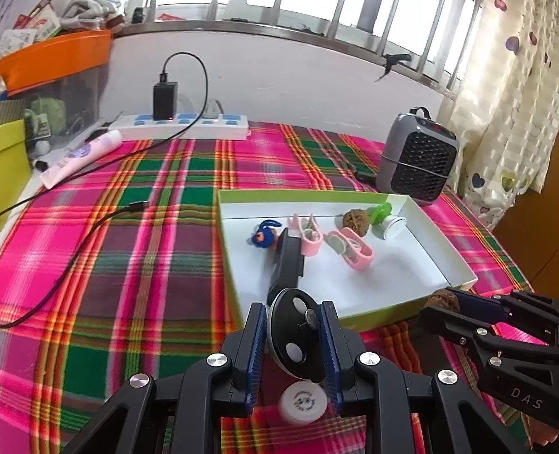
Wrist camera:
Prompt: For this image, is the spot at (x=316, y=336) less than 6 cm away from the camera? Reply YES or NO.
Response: NO

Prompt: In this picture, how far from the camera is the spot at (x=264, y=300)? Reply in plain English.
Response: About 19.3 cm.

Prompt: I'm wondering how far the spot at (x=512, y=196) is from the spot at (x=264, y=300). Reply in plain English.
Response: Around 97.5 cm.

